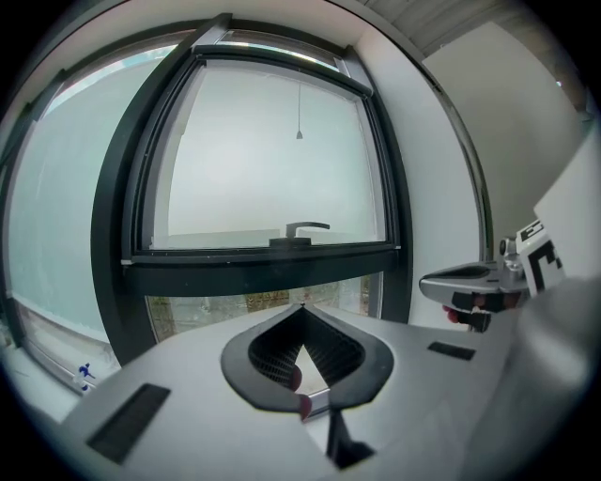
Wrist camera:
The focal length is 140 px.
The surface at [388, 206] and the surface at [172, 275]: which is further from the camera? the surface at [388, 206]
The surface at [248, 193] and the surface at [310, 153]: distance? approximately 260 millimeters
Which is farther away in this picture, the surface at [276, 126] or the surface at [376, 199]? the surface at [376, 199]
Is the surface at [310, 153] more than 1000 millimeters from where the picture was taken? no
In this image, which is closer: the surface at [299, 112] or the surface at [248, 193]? the surface at [248, 193]
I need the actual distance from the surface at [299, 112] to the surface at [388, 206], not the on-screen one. approximately 506 millimeters
